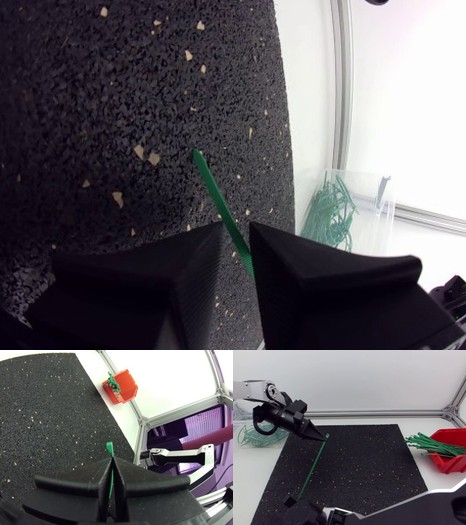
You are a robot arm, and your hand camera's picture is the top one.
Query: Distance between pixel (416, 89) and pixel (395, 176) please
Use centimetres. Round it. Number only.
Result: 29
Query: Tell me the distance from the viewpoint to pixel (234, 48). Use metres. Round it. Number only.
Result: 0.12
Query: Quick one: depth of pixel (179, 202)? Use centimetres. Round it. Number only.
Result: 11
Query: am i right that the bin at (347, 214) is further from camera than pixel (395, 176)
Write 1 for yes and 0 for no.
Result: 0
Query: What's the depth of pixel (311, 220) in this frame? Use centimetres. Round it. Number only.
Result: 43
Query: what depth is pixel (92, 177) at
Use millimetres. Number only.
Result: 71
